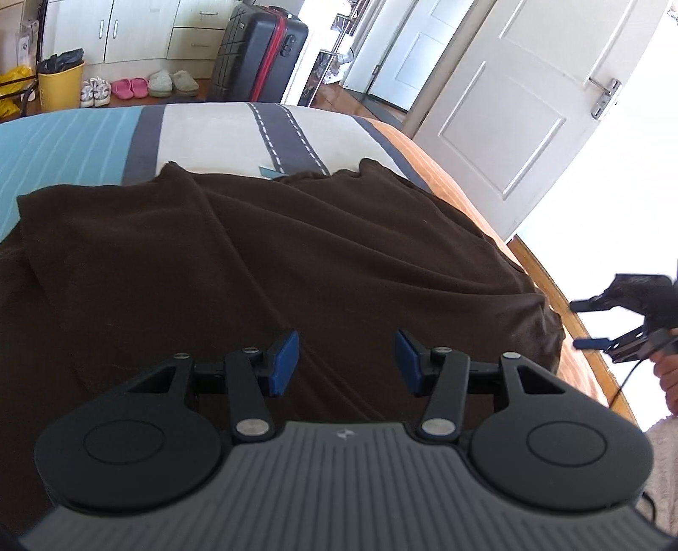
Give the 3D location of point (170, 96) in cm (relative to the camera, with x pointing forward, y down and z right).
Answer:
(114.3, -78.3, -80.7)

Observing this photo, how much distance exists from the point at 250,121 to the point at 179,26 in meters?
1.345

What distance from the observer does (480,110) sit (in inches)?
51.98

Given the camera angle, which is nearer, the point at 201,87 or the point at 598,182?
the point at 598,182

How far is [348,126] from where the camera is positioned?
465 millimetres

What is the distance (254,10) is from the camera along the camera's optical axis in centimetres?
70.6

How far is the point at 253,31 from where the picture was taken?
26.73 inches

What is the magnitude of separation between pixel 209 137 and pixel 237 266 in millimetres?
207

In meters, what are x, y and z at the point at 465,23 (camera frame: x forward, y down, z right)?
(1.236, -1.303, 0.650)

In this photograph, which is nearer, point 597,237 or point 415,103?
point 597,237

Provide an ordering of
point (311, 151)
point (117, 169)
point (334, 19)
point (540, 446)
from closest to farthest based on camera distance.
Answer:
point (540, 446) < point (117, 169) < point (311, 151) < point (334, 19)

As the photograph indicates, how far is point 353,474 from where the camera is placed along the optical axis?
0.164 ft

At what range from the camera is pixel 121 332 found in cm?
14.4

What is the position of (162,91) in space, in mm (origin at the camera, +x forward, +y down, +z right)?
(1101, -793, -830)

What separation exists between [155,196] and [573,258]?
148.8 cm

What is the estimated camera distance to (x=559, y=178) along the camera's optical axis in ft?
3.482

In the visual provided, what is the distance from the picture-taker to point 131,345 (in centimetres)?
14.3

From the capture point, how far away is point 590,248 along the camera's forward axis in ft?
3.474

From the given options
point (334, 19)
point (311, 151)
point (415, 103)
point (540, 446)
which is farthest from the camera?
point (415, 103)

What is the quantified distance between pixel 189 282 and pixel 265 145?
0.735 feet

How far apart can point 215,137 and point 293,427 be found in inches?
13.52

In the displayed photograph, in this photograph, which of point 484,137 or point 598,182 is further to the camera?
point 484,137

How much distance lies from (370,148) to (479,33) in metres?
1.440
